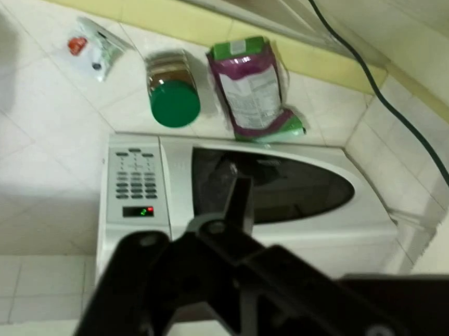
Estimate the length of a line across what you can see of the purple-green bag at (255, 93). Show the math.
True size ≈ 19.0 cm
Endpoints: (235, 40), (272, 138)
Apparent size = sqrt((272 - 235)^2 + (138 - 40)^2) = 105 px
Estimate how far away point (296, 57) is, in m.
0.657
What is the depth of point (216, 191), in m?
0.640
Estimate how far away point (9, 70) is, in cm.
54.1
